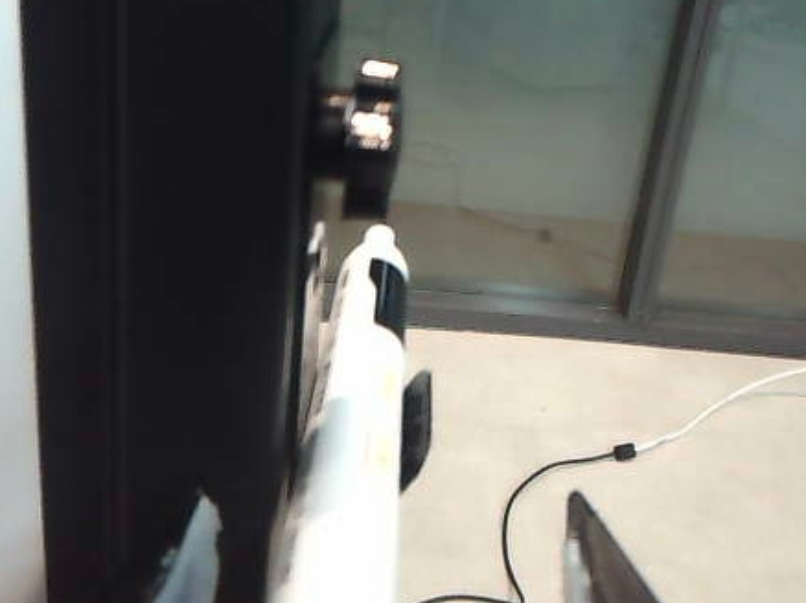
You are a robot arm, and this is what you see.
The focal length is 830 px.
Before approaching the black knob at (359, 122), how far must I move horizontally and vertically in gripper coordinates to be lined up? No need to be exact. 0.01 m to the left; 0.03 m up
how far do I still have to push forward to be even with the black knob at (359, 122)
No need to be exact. 0.03 m
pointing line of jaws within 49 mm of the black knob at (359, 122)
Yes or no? Yes
